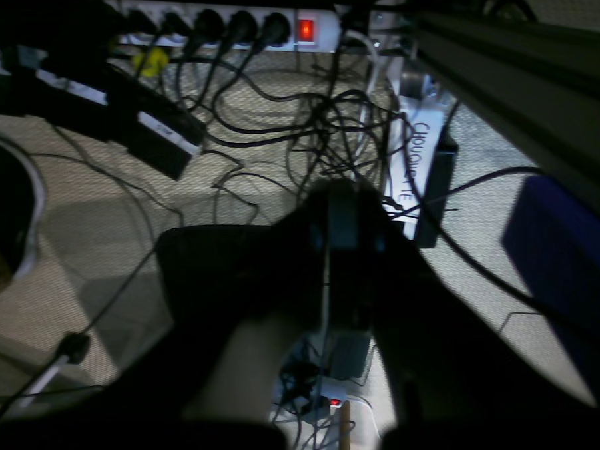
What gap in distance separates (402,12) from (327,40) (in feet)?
0.343

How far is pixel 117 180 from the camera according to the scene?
74.9 cm

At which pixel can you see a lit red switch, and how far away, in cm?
[306, 28], 48.7 cm

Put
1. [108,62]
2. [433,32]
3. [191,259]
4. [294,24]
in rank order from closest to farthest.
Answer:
[433,32] < [294,24] < [108,62] < [191,259]

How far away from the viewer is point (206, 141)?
2.252 ft

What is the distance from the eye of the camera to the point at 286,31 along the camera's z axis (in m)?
0.485

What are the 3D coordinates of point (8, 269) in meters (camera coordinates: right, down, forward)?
(-0.543, 0.084, 0.740)

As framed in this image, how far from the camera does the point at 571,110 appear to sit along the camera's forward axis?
158 mm

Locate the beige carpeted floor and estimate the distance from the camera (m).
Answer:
(109,222), 0.805 m

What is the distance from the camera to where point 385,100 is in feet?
1.948

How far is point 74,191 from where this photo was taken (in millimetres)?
772

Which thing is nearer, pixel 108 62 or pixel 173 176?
pixel 108 62

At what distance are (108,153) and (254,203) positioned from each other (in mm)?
281

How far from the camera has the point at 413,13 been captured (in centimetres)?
45.7

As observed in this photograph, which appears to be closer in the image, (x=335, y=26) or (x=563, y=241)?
(x=563, y=241)

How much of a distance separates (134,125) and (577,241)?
65.7cm

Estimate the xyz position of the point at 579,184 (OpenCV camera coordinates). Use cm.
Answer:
(12.8, -1.8, 15.1)

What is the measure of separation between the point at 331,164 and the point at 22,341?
959 millimetres

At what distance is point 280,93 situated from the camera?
626 millimetres
